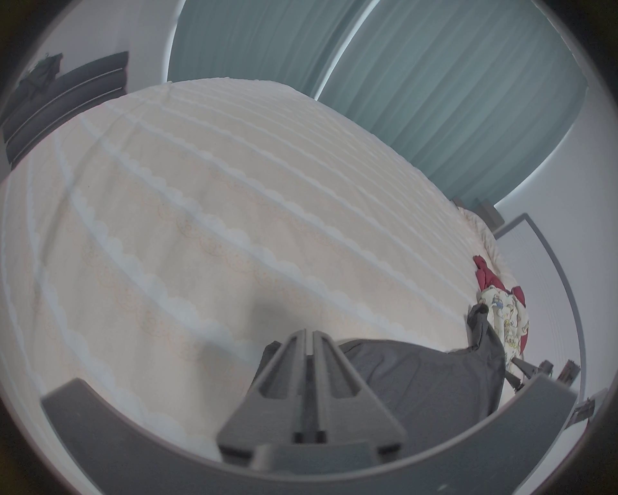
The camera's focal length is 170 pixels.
1. is the spot at pixel (268, 300) closer than 6 centimeters to the camera
Options: Yes | No
No
2. How far off is the spot at pixel (222, 231) from whoever took this picture?
Options: 4 centimeters | 2 centimeters | 15 centimeters | 8 centimeters
15 centimeters
3. depth of the spot at pixel (339, 99)
Options: 192 centimeters | 402 centimeters | 92 centimeters | 839 centimeters
92 centimeters
